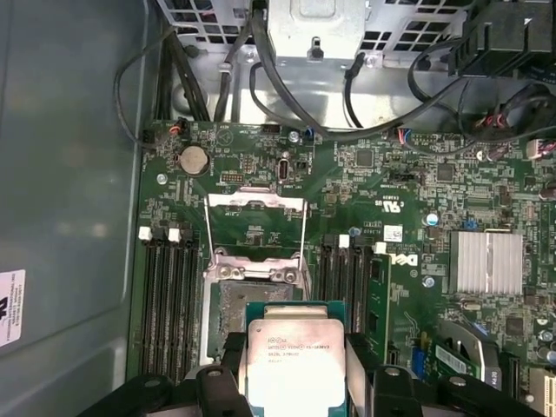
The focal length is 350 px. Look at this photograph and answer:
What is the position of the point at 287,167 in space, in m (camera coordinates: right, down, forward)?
(0.008, -0.031, 0.238)

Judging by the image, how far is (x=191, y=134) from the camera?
0.254m

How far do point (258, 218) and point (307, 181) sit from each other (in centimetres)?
4.5

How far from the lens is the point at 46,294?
6.40 inches

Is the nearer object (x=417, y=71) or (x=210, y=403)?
(x=210, y=403)

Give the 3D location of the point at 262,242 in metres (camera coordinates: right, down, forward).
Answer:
(-0.009, 0.022, 0.247)

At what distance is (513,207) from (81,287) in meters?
0.286

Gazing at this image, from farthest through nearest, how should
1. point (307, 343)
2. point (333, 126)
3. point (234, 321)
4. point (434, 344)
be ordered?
point (333, 126) → point (234, 321) → point (434, 344) → point (307, 343)

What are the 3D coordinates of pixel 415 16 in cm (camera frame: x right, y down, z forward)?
(8.8, -12.4, 21.6)

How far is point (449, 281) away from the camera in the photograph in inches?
9.51

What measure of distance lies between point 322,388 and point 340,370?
1.1cm

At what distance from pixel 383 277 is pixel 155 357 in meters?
0.167

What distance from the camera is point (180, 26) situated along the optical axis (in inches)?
9.51

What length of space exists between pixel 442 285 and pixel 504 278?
0.125 feet

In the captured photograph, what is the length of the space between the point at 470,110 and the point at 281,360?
0.219 m

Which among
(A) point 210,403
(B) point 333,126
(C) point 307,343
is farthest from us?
(B) point 333,126

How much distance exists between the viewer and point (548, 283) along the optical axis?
0.785ft

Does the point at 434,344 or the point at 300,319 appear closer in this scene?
the point at 300,319

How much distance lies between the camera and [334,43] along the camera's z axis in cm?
17.0

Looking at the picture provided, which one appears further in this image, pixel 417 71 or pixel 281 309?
pixel 417 71

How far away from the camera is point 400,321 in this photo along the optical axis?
24.1cm

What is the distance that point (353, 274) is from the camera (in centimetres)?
24.0

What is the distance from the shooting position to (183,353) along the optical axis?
0.795ft
